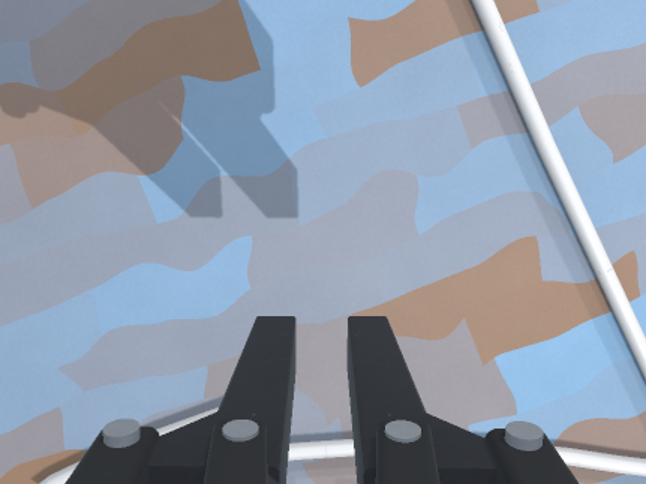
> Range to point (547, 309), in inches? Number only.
6.9
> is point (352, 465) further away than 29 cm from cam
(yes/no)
no
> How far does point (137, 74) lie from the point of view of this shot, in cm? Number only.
16.4
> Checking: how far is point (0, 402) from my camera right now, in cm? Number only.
18.1
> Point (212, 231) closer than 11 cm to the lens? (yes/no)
no
